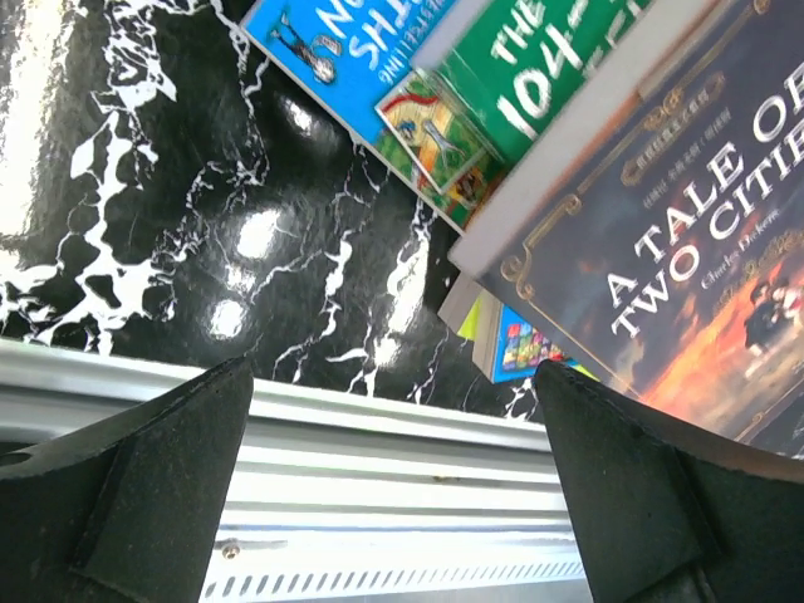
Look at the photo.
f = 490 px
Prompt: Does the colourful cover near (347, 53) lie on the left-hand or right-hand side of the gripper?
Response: left

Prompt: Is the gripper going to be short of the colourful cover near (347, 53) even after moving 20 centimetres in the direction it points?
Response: no

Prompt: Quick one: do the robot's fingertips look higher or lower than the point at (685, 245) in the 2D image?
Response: lower

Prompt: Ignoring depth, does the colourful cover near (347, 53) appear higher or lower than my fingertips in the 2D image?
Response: higher

